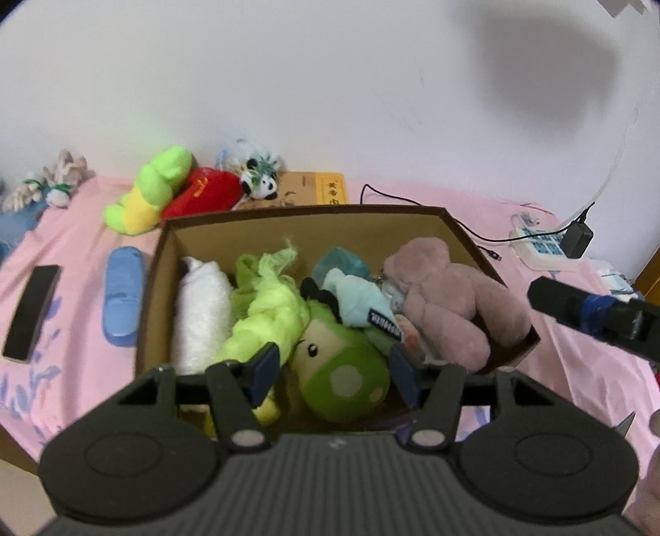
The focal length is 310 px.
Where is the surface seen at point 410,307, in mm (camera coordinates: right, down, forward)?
(65, 31, 278)

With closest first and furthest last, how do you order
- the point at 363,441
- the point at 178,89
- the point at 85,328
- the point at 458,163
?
1. the point at 363,441
2. the point at 85,328
3. the point at 178,89
4. the point at 458,163

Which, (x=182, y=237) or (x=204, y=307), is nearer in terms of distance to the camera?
(x=204, y=307)

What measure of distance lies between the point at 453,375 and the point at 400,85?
0.509 meters

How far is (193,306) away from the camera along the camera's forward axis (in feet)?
0.846

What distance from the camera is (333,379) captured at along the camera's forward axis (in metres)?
0.218

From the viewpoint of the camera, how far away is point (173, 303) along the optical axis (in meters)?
0.266

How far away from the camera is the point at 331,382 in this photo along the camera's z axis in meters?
0.217

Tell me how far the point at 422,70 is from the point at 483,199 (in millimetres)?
321

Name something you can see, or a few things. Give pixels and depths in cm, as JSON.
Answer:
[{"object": "brown cardboard box", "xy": [305, 212], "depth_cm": 31.3}, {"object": "fuzzy pink plush bear", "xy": [446, 300], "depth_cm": 26.6}, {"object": "pink bedsheet", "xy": [474, 210], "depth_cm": 58.2}]

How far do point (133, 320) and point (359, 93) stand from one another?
47.7 centimetres

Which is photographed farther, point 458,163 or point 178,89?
point 458,163

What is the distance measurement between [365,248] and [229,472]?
13.09 inches

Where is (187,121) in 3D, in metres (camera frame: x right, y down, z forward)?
(-0.270, -0.271, 0.450)

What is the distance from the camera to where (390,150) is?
544 millimetres

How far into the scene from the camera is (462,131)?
517 mm

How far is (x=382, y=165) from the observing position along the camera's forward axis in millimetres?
567

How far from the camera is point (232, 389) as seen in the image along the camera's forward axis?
0.081m
